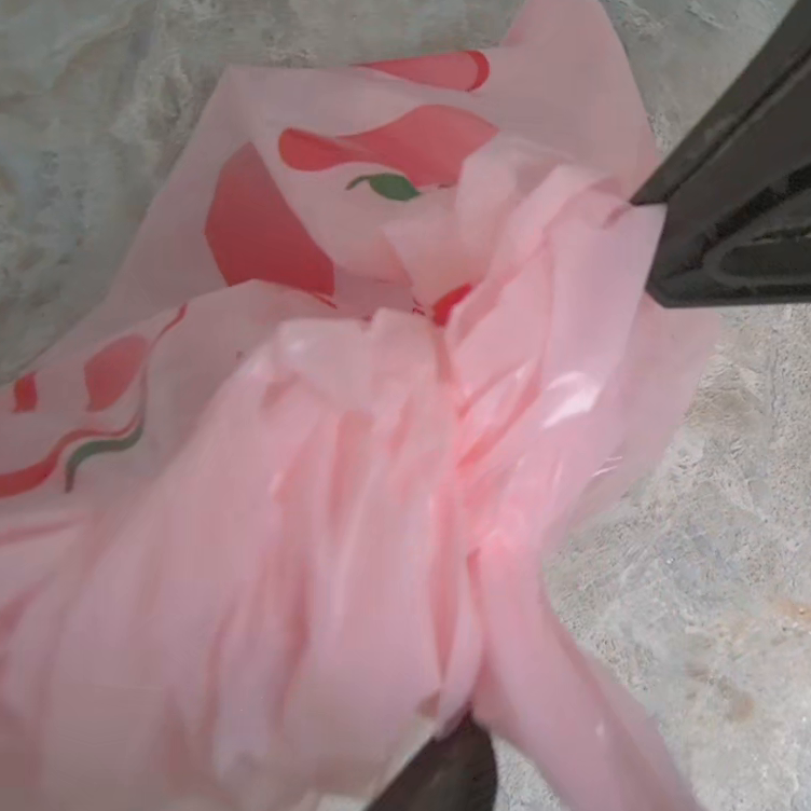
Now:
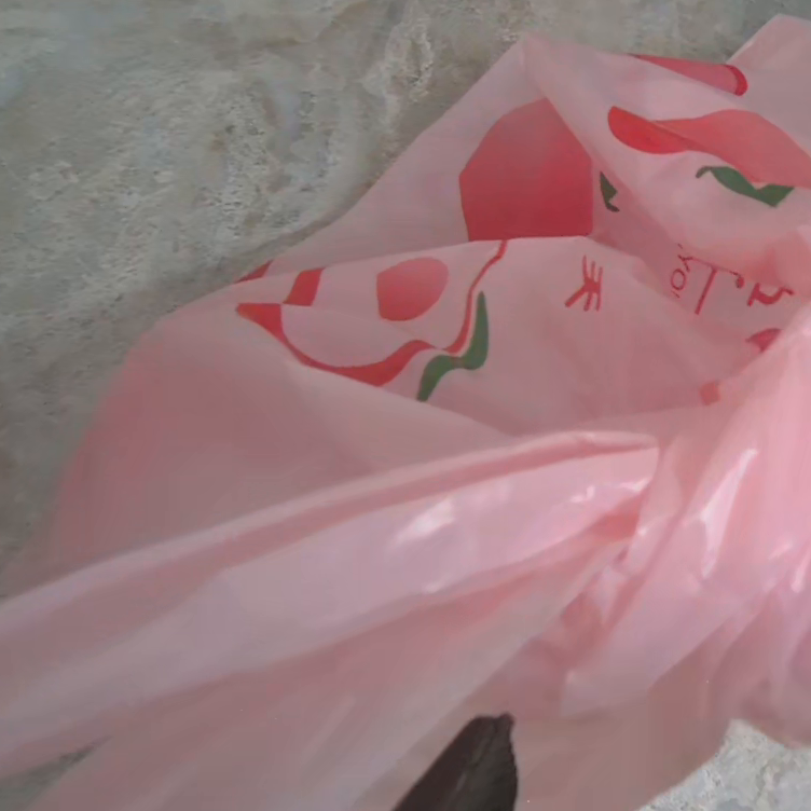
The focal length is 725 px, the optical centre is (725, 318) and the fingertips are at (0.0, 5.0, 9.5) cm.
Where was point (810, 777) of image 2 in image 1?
[674, 738]
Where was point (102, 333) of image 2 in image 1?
out of view
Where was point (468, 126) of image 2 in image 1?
[203, 168]
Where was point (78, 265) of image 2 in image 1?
out of view
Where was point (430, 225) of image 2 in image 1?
[185, 283]
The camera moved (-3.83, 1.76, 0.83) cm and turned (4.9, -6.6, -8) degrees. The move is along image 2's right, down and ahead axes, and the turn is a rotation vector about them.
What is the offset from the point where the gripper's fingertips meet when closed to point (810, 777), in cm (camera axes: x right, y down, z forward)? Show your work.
Same point in image 1: (674, 738)
Lens distortion: small
With the camera's turn undone = (674, 738) rotated by (-4.9, 6.6, 8) degrees = (692, 816)
Shift in x = 692 - 810 = -118 px
Pixels from centre = 692 - 725 = -33 px
Depth = (focal length * move right - pixels from centre * move ahead) / shift = (725 * (-3.83) - (-33) * 0.83) / (-118) = (-2776.75 - (-27.39)) / (-118) = -2749.36 / (-118) = 23.3 cm
Right of the camera ≈ 2.8 cm
Down from the camera ≈ 13.8 cm
Offset = (right, down, depth) - fingertips = (2.8, 13.8, 23.3) - (0.0, 5.0, 9.5) = (2.8, 8.8, 13.8) cm
Would the fingertips close on that exact spot? no
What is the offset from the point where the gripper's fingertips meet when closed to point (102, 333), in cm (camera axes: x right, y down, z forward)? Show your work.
Same point in image 1: out of view, so can't triangulate
Estimated depth ≈ 21.9 cm
Right of the camera = (x - centre x) * depth / focal length = (102 - 725) * 21.9 / 725 = -18.8 cm
Down from the camera = (y - centre y) * depth / focal length = (333 - 318) * 21.9 / 725 = 0.5 cm
Offset = (right, down, depth) - fingertips = (-18.8, 0.5, 21.9) - (0.0, 5.0, 9.5) = (-18.8, -4.5, 12.4) cm
Would the fingertips close on that exact spot? no
